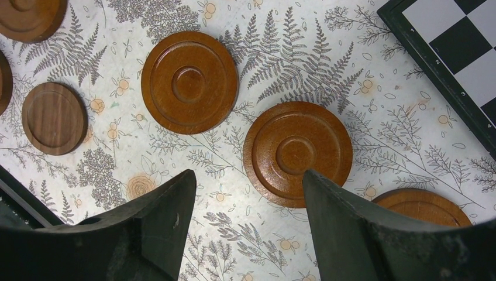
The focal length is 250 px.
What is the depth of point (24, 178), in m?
0.331
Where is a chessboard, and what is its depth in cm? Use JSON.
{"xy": [443, 29], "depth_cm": 21.8}
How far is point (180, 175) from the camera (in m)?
0.130
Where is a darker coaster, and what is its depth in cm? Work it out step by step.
Pixel: (296, 141)
Edge pixels: (249, 179), (342, 125)
Span in the image = √((342 - 249)² + (179 - 125)²) = 108 px
True span ≈ 10.9 cm
Depth = focal length × true span / span in the image = 250 × 10.9 / 108 = 25.2 cm
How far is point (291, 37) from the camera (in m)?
0.259
